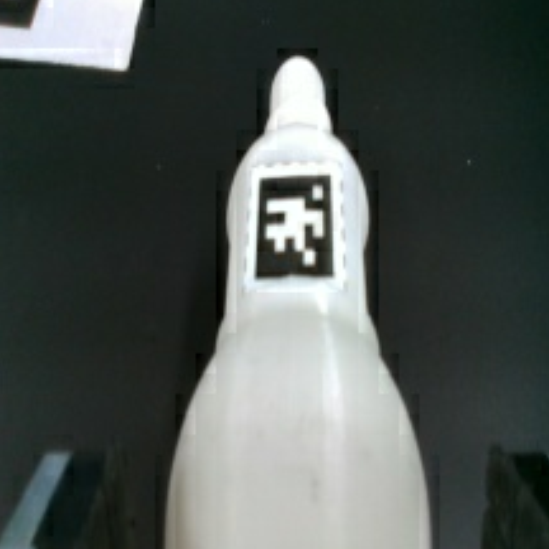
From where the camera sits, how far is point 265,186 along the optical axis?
111 millimetres

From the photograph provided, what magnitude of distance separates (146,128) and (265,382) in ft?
0.375

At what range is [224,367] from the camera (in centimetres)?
8.5

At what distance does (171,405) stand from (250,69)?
9.0 cm

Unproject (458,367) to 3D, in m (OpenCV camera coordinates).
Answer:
(0.063, 0.018, 0.138)

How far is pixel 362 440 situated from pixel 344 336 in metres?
0.016

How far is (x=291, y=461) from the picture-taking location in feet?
0.240

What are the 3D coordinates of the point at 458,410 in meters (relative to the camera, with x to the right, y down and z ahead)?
(0.061, 0.025, 0.133)

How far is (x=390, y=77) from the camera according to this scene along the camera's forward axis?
0.175 m

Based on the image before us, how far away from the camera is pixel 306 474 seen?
0.237 feet

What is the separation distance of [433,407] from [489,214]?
5.3 centimetres

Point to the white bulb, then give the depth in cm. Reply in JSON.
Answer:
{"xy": [298, 395], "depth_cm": 7.8}

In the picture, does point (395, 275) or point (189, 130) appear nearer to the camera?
point (395, 275)

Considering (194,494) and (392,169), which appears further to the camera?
(392,169)

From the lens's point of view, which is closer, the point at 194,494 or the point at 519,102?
the point at 194,494

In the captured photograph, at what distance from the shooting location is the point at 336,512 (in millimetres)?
71

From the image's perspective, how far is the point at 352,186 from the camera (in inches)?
4.39

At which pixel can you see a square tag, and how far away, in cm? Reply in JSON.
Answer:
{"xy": [298, 230], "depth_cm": 10.4}

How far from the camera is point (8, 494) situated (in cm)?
13.0
